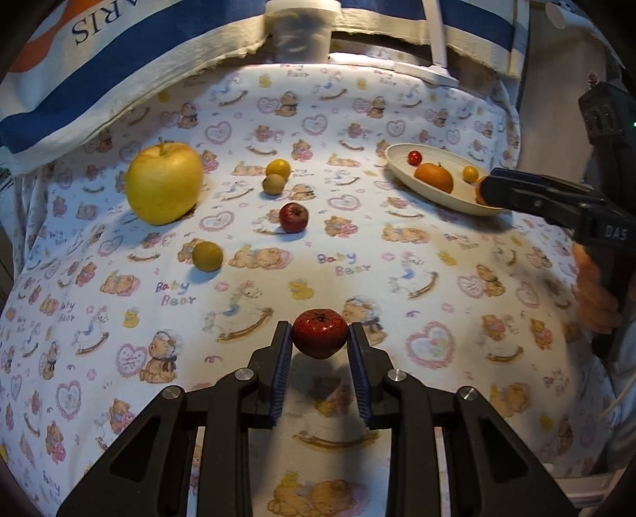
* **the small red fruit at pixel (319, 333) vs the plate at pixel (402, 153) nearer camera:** small red fruit
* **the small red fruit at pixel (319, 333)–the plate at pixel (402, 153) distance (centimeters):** 33.3
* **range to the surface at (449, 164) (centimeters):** 34.3
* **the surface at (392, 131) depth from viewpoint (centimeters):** 32.8
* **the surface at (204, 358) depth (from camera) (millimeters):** 128
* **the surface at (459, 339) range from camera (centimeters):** 14.0
